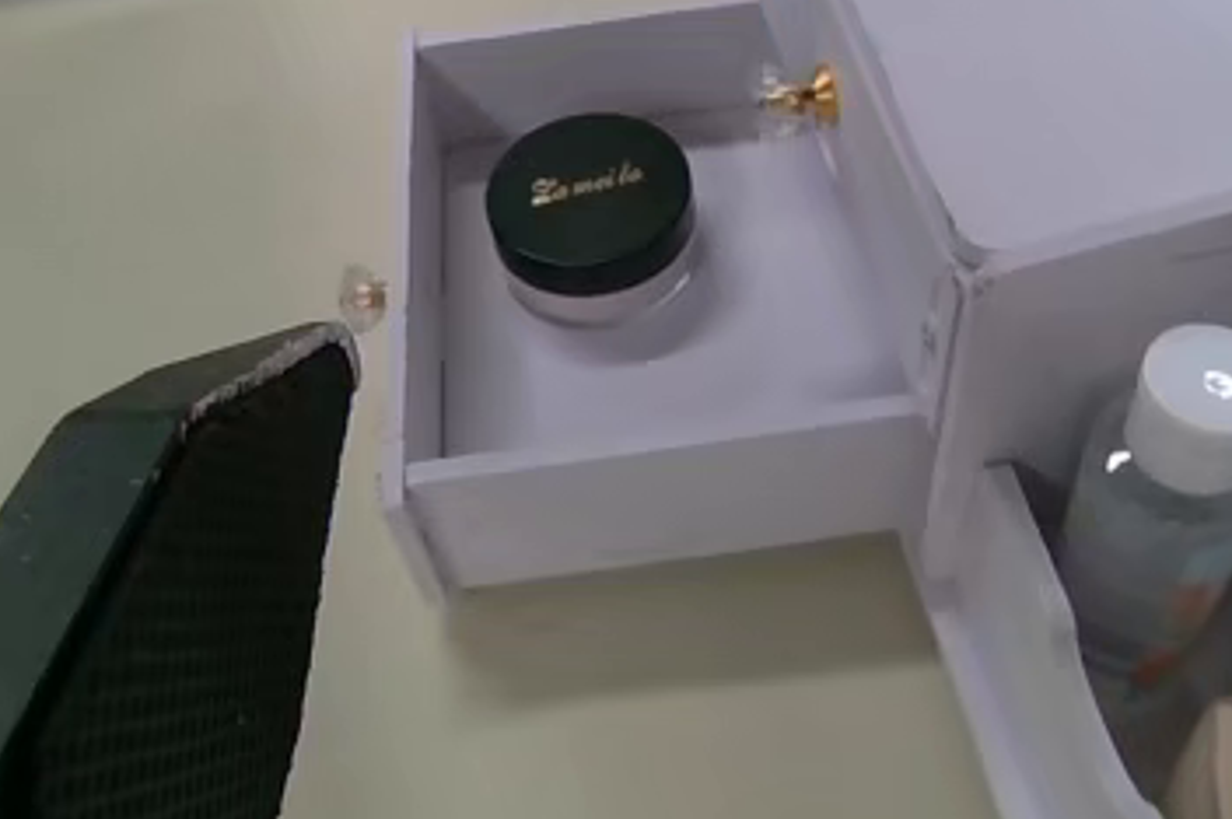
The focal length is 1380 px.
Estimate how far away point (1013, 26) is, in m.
0.292
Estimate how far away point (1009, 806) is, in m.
0.280
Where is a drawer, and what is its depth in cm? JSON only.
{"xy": [708, 449], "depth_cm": 29.6}
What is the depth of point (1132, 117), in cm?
27.2
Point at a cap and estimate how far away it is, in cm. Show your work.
Pixel: (1212, 386)
Opposite edges: (1183, 493), (1227, 331)
Apparent size = √((1227 - 1183)² + (493 - 331)²) = 168 px
Physical size ≈ 2.9 cm
Distance from the camera = focal length × physical size / apparent size = 1380 × 2.9 / 168 = 23.8 cm
